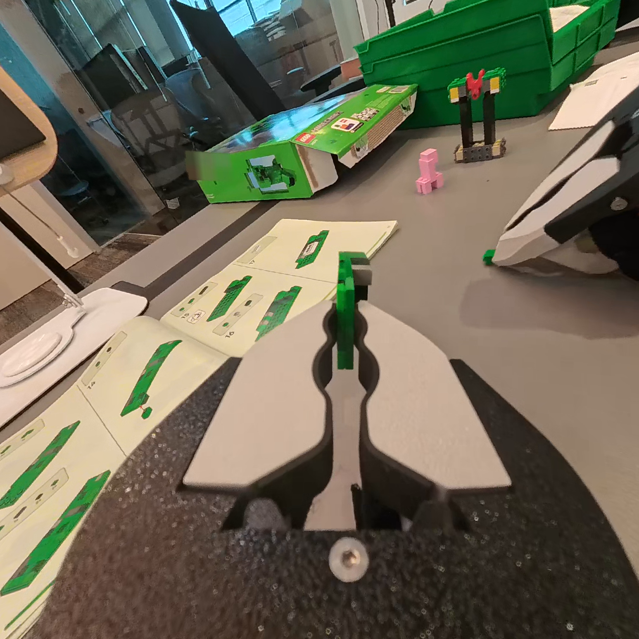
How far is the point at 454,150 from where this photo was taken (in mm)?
428

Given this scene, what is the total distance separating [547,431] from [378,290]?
0.511 ft

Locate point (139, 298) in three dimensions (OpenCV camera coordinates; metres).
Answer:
(-0.214, -0.024, 0.422)

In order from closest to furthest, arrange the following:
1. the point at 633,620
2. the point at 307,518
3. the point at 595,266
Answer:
the point at 633,620 → the point at 307,518 → the point at 595,266

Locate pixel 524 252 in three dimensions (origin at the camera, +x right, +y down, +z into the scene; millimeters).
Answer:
(131, -42, 203)

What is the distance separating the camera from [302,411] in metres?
0.079

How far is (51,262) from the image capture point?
1.330 metres

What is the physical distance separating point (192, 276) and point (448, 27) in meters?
0.446

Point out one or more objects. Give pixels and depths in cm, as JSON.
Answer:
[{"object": "cream instruction booklet", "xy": [129, 377], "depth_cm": 28.1}, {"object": "flat lego assembly", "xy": [347, 313], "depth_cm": 12.5}]

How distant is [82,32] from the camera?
3.911 m

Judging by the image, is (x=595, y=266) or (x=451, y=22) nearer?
(x=595, y=266)

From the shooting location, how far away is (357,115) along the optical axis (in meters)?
0.452

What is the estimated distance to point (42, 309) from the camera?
8.940ft

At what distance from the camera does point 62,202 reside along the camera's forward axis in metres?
3.295

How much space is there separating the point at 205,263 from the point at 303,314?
0.361 m

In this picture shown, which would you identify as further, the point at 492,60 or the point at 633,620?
the point at 492,60

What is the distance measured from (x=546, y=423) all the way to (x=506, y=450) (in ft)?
0.353

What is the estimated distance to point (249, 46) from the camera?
385.8cm
